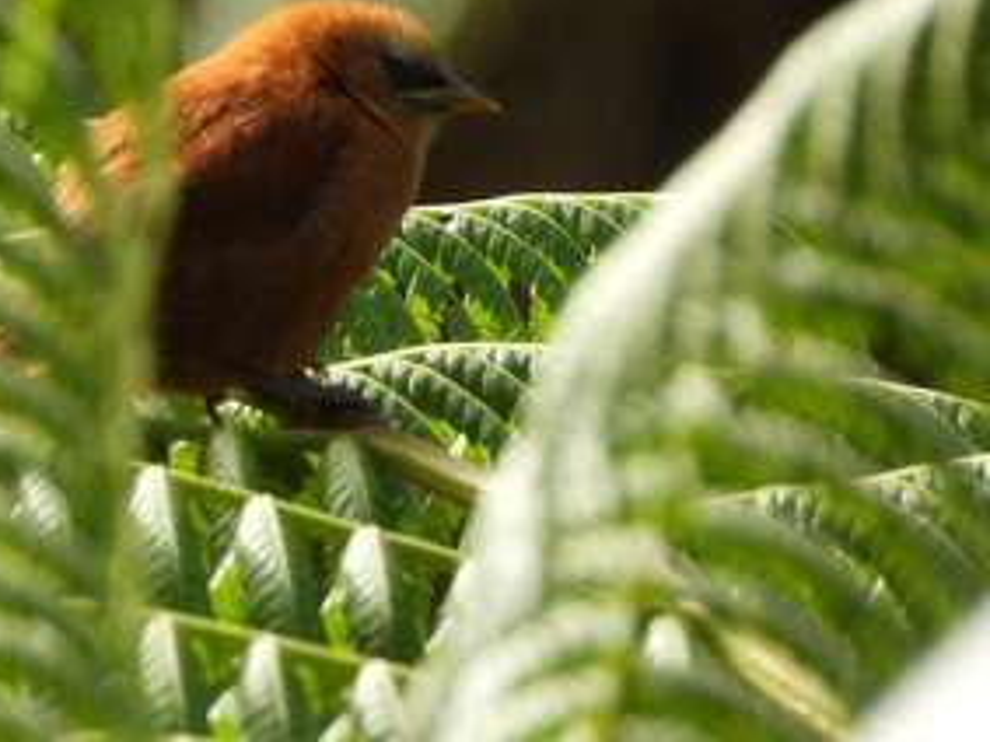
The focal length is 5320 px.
Estimate the camera's range to the bird @ <281, 194>. Measure in cm. 99.3
Report the depth value at the point at <442, 232>. Measure in cm. 77.0
The point at <694, 250> is how far from the camera? Measure in cm. 51.4
Tell me how far into the scene the point at <872, 85> sits, measured from the camera. Measure in cm. 52.1
camera to the point at <288, 530> distance pls
Measure in cm. 65.8
How far is the point at <288, 530> away from the bird @ <281, 194>? Measure in cm. 33.7
Estimate how far the point at <872, 85> lies from the point at <694, 250> in the physical scene. Measure in cm. 2.5
